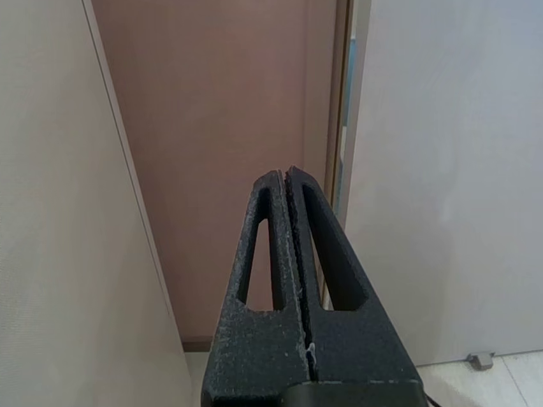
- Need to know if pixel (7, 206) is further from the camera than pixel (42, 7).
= No.
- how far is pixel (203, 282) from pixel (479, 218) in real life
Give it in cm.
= 50.5
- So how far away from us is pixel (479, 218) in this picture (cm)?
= 63.2
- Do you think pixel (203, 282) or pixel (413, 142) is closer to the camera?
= pixel (413, 142)
